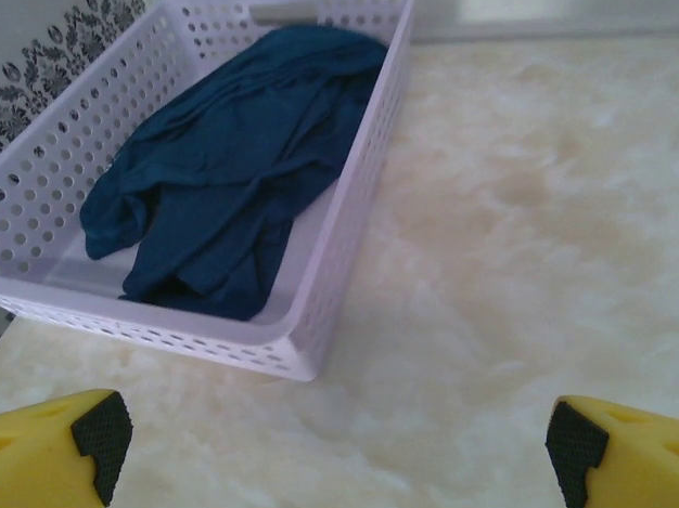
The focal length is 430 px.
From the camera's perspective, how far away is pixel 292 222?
312mm

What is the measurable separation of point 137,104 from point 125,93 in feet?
0.051

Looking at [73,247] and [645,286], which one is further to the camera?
[73,247]

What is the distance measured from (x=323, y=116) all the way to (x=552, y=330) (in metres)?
0.214

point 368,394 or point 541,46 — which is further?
point 541,46

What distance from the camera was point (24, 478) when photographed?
0.064 metres

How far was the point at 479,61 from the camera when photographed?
408 mm

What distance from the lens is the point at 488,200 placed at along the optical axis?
30.3 centimetres

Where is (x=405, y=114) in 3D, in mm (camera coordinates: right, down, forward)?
(58, -123, 377)

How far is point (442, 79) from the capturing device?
1.311 ft

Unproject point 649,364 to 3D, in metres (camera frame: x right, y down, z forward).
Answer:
(0.161, 0.057, 0.221)

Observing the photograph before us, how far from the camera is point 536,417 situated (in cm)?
21.4

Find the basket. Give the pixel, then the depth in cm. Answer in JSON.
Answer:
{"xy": [341, 212], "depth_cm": 21.9}

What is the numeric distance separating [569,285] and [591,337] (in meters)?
0.034

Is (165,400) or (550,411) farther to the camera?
(165,400)

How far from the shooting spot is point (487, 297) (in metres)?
0.259

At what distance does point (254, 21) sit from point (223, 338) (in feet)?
1.153

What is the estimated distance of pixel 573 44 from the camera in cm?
39.9
